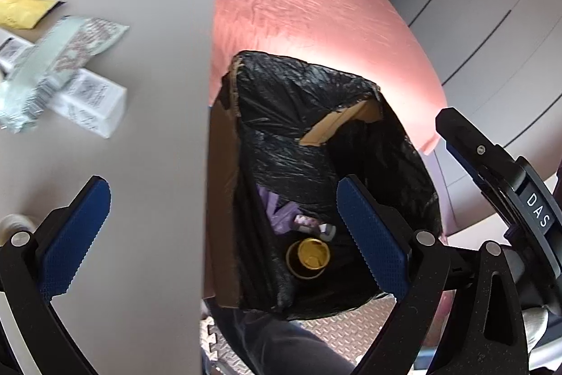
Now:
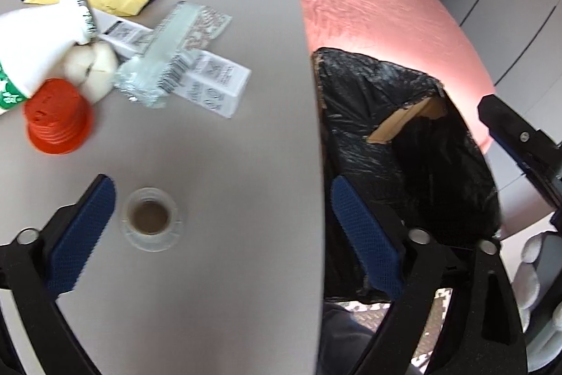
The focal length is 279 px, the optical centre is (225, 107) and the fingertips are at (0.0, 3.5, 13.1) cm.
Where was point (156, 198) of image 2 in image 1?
[21, 224]
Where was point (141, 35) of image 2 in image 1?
[24, 55]
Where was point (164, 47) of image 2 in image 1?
[33, 70]
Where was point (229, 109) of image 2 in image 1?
[106, 129]
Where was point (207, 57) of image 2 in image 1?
[83, 76]
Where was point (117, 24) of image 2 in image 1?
[7, 42]
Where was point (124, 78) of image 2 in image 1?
out of view
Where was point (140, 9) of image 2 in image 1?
[36, 22]
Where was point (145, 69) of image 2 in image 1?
[12, 95]
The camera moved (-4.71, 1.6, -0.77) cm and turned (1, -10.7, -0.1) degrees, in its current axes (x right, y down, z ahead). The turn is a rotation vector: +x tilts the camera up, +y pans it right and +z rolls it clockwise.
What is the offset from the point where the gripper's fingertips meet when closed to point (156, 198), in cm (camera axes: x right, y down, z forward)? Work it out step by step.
Match in image 1: (21, 224)
Lens distortion: too large to triangulate
Estimated depth ≈ 12.6 cm
Right of the camera ≈ -3.3 cm
Down from the camera ≈ 4.4 cm
Offset = (right, down, depth) − fingertips = (-3.3, 4.4, 12.6) − (0.0, 3.5, 13.1) = (-3.3, 0.9, -0.5) cm
Is that point where the fingertips would close? maybe
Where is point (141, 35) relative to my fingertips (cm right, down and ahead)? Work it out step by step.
Match in image 1: (24, 55)
Lens distortion: too large to triangulate
Estimated depth ≈ 18.5 cm
Right of the camera ≈ -5.9 cm
Down from the camera ≈ -5.0 cm
Offset = (right, down, depth) − fingertips = (-5.9, -5.0, 18.5) − (0.0, 3.5, 13.1) = (-5.9, -8.5, 5.4) cm
Is that point where the fingertips would close? no
